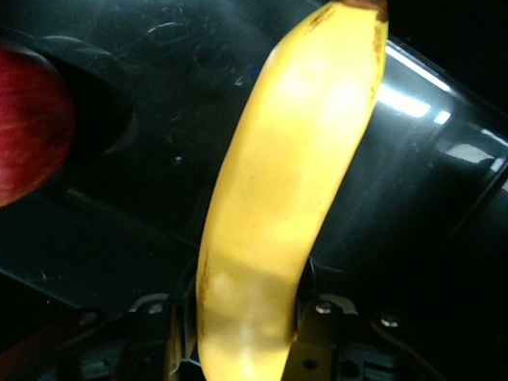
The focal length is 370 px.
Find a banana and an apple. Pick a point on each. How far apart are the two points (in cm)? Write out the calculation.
Banana: at (288, 189), depth ≈ 11.3 cm
Apple: at (7, 141), depth ≈ 12.9 cm
Offset in the image plane ≈ 9.9 cm
Depth offset = 12.9 − 11.3 = 1.6 cm
Distance = √(offset in the image plane² + depth offset²) = √(9.9² + 1.6²) = 10.0 cm
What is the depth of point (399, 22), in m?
0.160
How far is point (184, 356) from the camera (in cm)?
12.5
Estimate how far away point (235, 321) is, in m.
0.125
